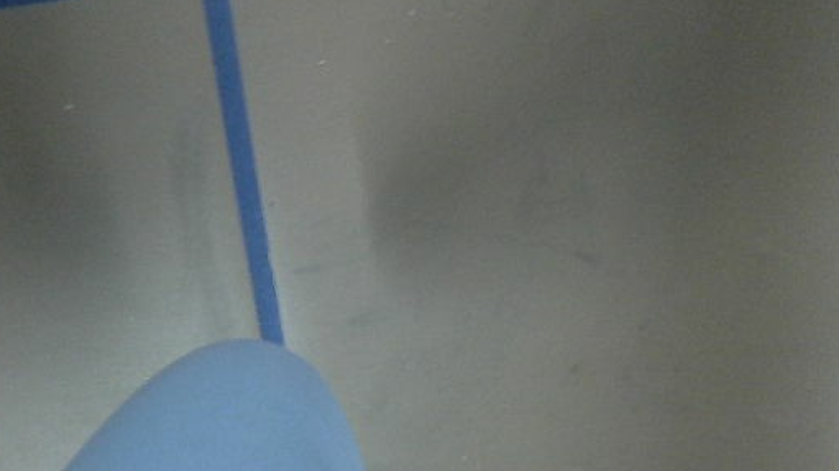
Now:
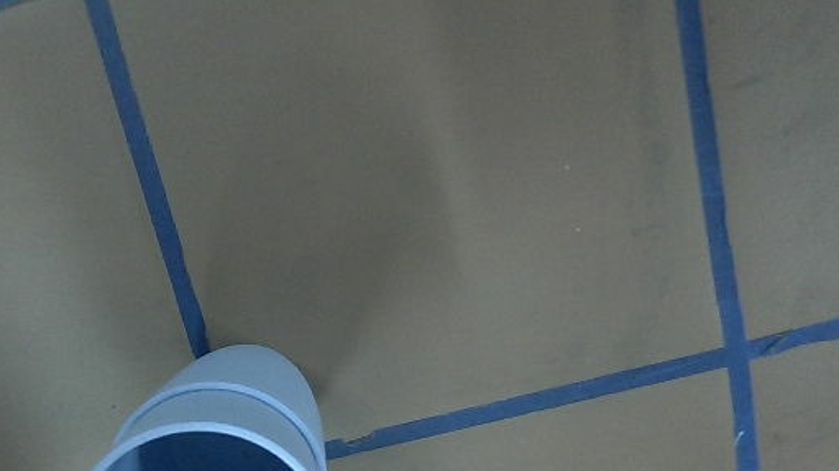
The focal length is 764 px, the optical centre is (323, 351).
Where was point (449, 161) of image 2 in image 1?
[14, 292]
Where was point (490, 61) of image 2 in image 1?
[47, 204]
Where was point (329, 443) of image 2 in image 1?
out of view
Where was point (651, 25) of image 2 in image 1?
[207, 194]
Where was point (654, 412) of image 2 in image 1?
out of view
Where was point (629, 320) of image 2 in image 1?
hidden
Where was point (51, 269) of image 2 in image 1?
out of view
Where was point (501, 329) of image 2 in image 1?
[76, 453]
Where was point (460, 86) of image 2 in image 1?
[19, 223]
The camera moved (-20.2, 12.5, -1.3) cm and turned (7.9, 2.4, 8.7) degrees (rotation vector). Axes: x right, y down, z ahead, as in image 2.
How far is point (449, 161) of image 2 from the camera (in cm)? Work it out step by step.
Same point in image 1: (14, 292)
Lens distortion: small
Corrected for the turn = (14, 292) rotated by (-7.9, -2.4, -8.7) degrees = (-22, 448)
Shift in x = -22 - 449 = -471 px
Pixels from centre = -22 - 323 = -345 px
Depth = (focal length * move right - pixels from centre * move ahead) / shift = (764 * (-20.2) - (-345) * (-1.3)) / (-471) = (-15432.8 - 448.5) / (-471) = -15881.3 / (-471) = 33.7 cm
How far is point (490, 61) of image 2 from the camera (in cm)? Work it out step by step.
Same point in image 1: (47, 204)
Lens distortion: small
Corrected for the turn = (47, 204) rotated by (-7.9, -2.4, -8.7) degrees = (3, 355)
Shift in x = 3 - 490 = -487 px
Pixels from centre = 3 - 323 = -320 px
Depth = (focal length * move right - pixels from centre * move ahead) / shift = (764 * (-20.2) - (-320) * (-1.3)) / (-487) = (-15432.8 - 416) / (-487) = -15848.8 / (-487) = 32.5 cm
